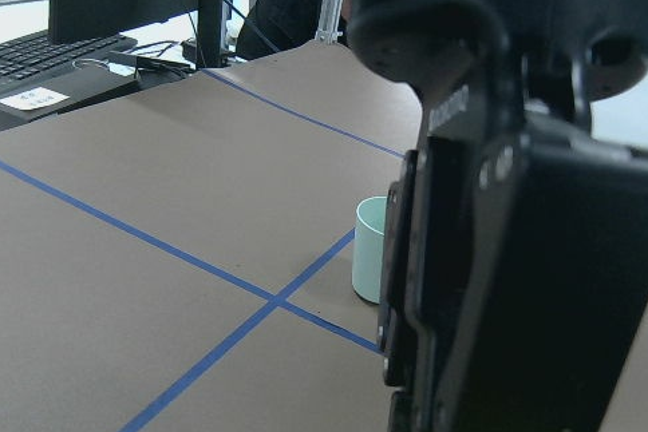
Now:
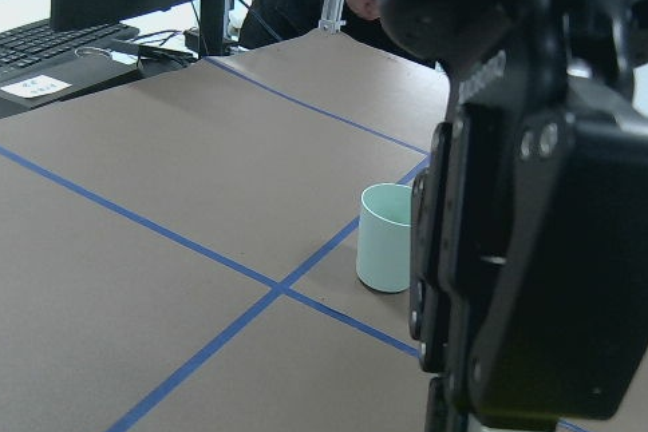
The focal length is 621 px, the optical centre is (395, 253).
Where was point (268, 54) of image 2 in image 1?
[265, 65]
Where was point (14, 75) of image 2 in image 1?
[12, 87]
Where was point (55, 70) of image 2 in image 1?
[53, 82]
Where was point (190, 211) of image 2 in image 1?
[187, 224]
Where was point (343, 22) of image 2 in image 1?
[339, 32]
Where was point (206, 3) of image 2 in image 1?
[204, 14]
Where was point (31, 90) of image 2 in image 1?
[29, 102]
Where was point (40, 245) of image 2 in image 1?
[38, 258]
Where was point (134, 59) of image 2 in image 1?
[132, 70]
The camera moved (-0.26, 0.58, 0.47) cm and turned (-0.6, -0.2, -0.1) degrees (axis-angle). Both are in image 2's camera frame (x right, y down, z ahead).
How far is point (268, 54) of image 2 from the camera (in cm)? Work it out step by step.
Match in image 1: (265, 65)
Lens distortion: small
With the camera's turn undone = (265, 65) rotated by (0.6, 0.2, 0.1) degrees = (267, 58)
Disparity in y = 58 - 54 = 4 px, too small to triangulate
Depth ~ 107.6 cm
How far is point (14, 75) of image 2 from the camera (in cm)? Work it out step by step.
Match in image 1: (12, 87)
Lens distortion: small
With the camera's turn undone = (12, 87) rotated by (0.6, 0.2, 0.1) degrees = (14, 80)
Disparity in y = 80 - 75 = 5 px, too small to triangulate
Depth ~ 92.8 cm
